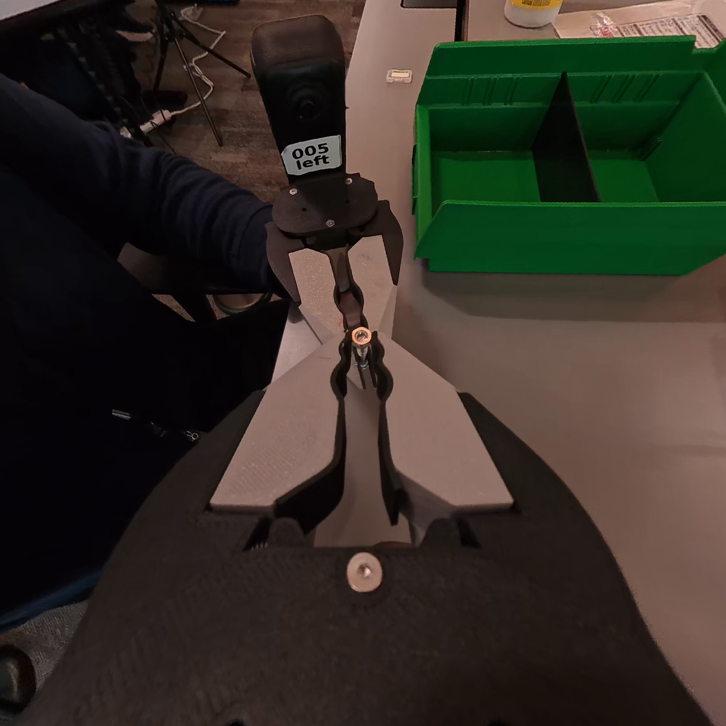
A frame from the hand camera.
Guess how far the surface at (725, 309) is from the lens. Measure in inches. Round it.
12 inches
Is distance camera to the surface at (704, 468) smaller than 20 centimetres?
no
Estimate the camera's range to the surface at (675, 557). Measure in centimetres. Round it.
23 centimetres
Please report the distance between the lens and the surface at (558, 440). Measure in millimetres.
267 millimetres
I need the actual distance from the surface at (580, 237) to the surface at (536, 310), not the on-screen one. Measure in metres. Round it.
0.07 metres
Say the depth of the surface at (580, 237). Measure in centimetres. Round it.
26 centimetres
